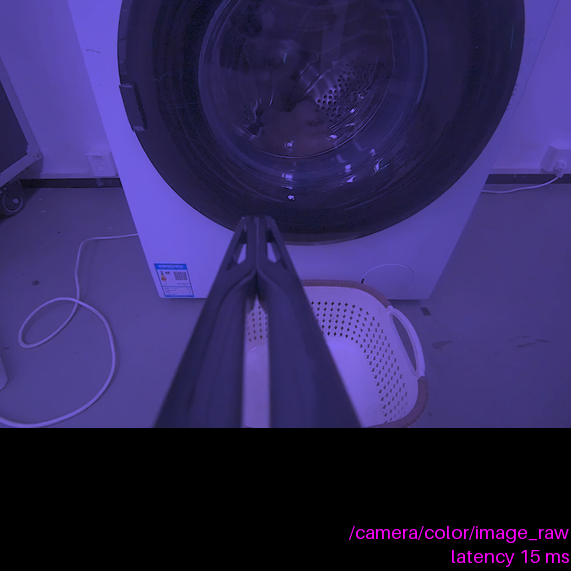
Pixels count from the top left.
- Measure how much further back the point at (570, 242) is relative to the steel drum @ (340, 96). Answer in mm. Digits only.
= 452
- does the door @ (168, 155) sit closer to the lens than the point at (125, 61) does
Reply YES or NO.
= NO
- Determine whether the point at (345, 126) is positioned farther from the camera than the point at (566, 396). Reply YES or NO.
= NO
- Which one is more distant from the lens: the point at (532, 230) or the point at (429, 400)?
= point at (532, 230)
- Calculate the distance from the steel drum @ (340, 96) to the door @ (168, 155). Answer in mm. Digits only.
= 276
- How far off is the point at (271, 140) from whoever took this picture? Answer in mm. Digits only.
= 483
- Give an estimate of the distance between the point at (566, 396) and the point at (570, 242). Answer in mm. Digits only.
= 539
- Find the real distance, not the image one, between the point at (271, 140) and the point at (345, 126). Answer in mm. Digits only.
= 120
